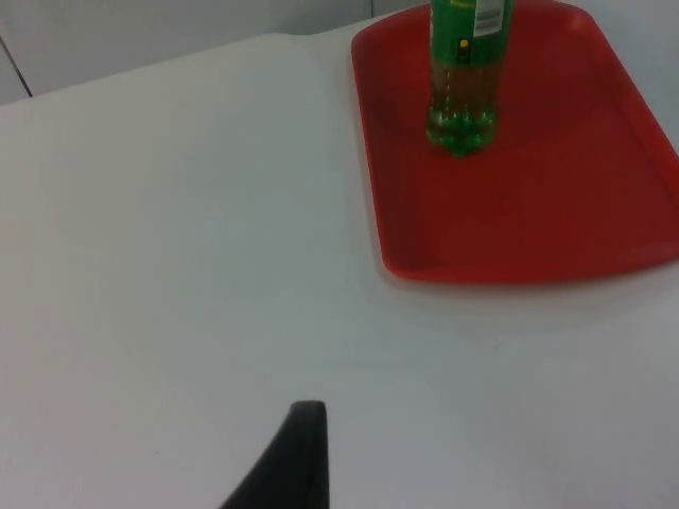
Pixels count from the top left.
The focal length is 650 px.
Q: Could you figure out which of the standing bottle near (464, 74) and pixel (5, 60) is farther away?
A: It's pixel (5, 60).
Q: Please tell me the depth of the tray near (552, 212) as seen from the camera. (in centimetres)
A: 53.1 centimetres from the camera.
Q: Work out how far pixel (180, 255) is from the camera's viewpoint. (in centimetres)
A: 53.1 centimetres, roughly.
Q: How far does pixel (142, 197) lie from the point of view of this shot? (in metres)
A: It's roughly 0.578 metres from the lens.
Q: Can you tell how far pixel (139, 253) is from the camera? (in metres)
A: Somewhere near 0.535 metres.
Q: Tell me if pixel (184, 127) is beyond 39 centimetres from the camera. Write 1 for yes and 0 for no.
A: 1
